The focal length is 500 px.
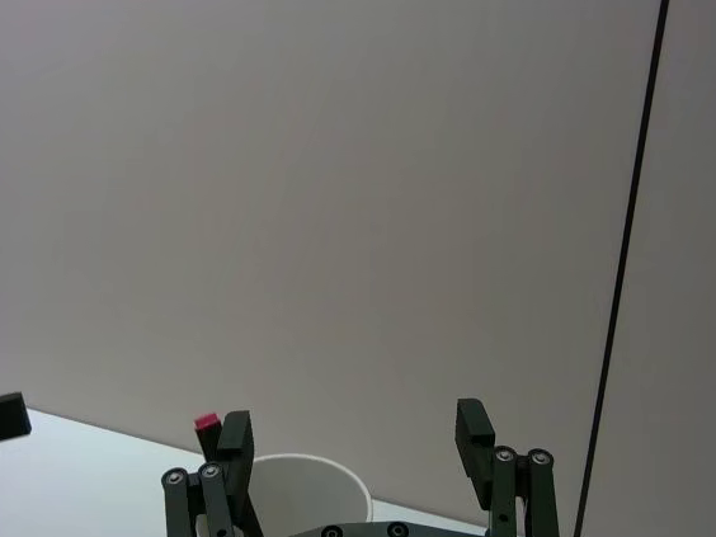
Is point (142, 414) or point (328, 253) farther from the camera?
point (142, 414)

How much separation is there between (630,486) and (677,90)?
0.856 feet

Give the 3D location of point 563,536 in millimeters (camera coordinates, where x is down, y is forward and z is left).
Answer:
(201, 375, -153)

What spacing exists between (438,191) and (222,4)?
0.20 m

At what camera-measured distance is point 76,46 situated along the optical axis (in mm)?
404

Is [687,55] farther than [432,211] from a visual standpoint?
No

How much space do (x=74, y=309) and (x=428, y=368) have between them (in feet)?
1.15

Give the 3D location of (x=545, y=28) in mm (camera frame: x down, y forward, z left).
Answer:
(-141, 296, -110)

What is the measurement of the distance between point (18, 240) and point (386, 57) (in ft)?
1.32

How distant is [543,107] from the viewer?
0.31m

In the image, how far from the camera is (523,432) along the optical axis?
0.36 metres

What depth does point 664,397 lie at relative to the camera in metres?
0.33

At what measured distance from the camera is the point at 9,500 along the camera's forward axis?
0.40 meters

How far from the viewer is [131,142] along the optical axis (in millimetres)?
411

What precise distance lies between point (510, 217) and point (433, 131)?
0.08 meters

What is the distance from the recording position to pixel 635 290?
12.51 inches

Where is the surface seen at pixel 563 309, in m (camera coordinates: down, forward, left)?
(0.027, 0.335, -0.136)

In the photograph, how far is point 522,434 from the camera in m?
0.37

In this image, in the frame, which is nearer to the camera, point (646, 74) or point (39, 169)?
point (646, 74)

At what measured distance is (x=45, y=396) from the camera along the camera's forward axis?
1.721ft

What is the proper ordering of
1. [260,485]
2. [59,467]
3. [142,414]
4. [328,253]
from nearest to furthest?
[260,485], [328,253], [59,467], [142,414]

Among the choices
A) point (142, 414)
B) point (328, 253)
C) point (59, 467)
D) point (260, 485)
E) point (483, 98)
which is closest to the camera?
point (260, 485)

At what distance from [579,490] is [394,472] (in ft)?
0.46
